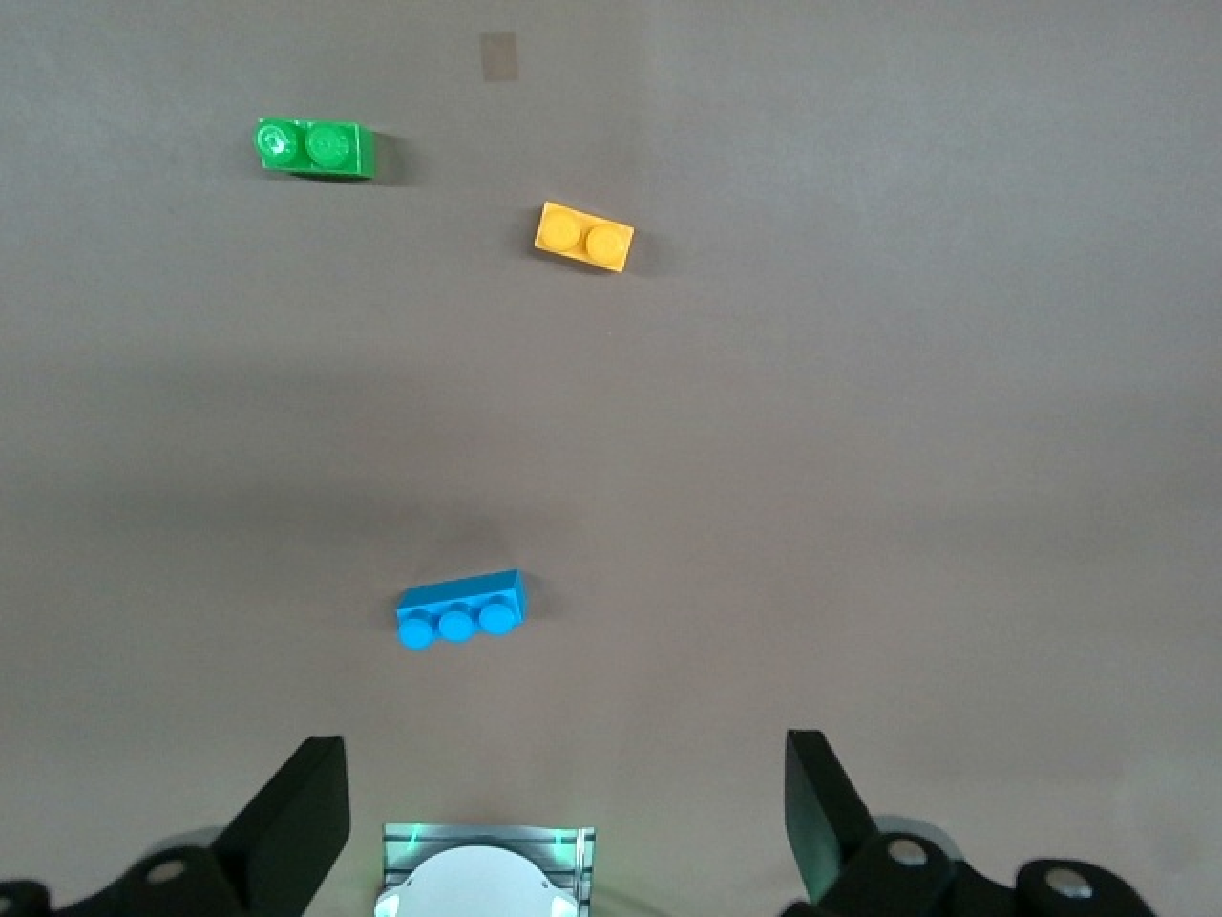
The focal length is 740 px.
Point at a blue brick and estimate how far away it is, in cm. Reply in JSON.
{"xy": [455, 610], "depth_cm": 58.1}
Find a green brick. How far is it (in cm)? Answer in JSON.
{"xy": [302, 148], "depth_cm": 46.6}
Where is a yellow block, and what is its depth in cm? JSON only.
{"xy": [583, 237], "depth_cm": 50.3}
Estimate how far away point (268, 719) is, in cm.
64.1
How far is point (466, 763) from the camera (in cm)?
66.5
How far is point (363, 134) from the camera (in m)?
0.49
